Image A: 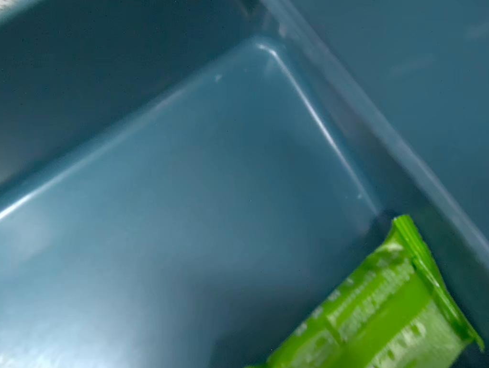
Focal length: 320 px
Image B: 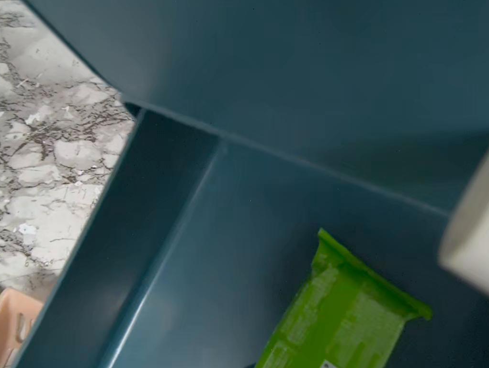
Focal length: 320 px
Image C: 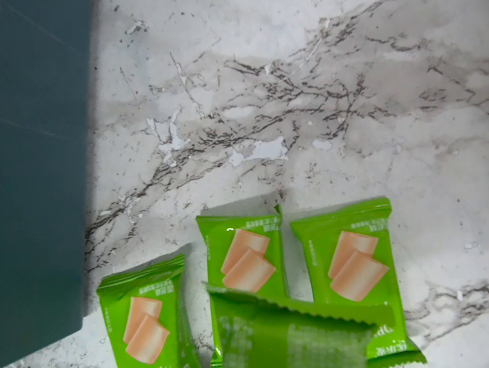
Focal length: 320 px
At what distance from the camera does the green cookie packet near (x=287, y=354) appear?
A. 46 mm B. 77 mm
B
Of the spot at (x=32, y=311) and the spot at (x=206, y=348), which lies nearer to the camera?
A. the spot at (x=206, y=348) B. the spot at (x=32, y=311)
B
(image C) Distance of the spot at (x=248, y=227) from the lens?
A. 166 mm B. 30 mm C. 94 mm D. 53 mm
A
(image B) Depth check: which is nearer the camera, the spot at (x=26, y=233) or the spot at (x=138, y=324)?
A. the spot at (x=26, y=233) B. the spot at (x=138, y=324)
B
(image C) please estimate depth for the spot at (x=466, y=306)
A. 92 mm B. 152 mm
B
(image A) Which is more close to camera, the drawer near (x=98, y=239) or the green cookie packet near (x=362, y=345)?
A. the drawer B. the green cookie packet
B
